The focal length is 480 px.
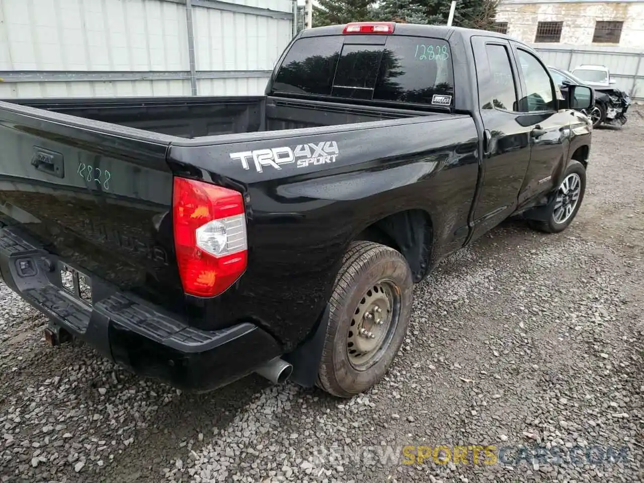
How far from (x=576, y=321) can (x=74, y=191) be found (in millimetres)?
3536

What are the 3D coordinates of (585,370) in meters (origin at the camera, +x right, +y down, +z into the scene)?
(1.71, 0.84, 3.09)

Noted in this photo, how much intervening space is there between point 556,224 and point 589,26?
2859cm

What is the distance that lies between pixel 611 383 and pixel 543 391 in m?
0.49

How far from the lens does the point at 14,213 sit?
2512mm

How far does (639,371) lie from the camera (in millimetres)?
3104

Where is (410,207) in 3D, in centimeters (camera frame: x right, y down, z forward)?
(49, -19, 263)

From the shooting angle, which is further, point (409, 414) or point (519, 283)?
point (519, 283)

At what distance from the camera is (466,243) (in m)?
3.51

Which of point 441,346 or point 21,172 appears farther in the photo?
point 441,346

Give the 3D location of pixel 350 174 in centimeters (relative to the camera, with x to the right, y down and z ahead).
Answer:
(13, -31, 218)

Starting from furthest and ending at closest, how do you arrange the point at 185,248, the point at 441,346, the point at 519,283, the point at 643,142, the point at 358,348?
the point at 643,142 > the point at 519,283 > the point at 441,346 > the point at 358,348 > the point at 185,248

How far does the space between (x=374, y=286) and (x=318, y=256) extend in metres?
0.66

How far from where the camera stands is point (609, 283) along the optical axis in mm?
4355

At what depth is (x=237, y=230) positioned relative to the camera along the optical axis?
1749 millimetres

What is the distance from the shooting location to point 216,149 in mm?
1690

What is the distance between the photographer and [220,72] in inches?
309

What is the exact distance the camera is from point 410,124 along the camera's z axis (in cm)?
257

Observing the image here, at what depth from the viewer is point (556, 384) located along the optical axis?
294 centimetres

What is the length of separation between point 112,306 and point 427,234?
74.2 inches

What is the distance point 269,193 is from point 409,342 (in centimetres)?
190

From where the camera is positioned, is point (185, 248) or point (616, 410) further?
point (616, 410)

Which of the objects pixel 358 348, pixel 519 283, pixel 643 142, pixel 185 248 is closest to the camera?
pixel 185 248
